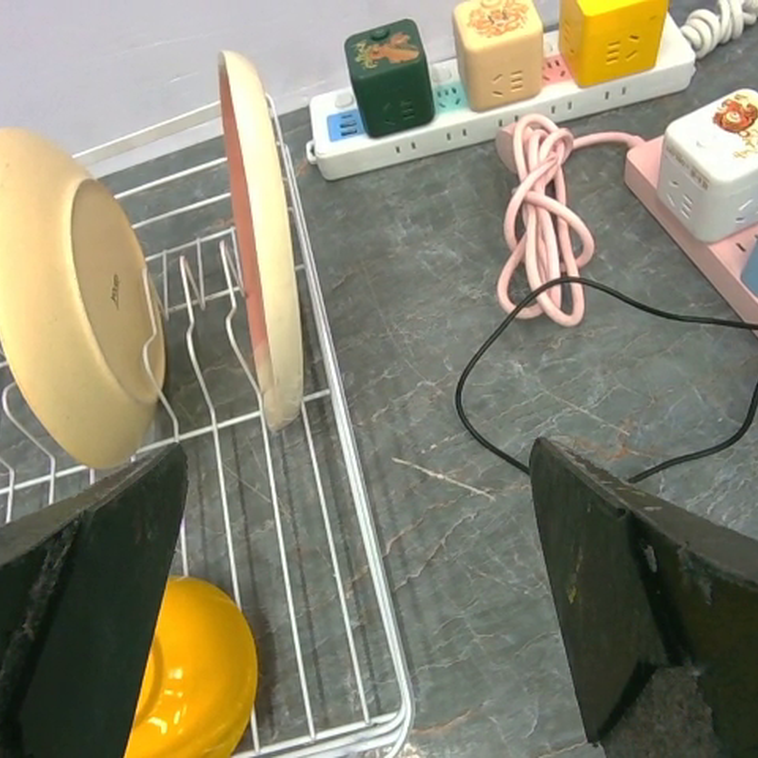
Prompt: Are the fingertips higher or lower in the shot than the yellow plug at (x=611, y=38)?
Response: lower

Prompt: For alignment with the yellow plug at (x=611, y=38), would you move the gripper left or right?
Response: right

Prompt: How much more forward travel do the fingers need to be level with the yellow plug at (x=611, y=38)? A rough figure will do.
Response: 38 cm

